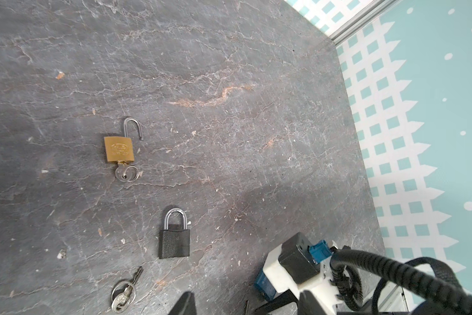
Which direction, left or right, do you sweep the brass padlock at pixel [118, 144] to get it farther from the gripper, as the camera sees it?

Left

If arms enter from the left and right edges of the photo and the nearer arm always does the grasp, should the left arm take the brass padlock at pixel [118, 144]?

Yes

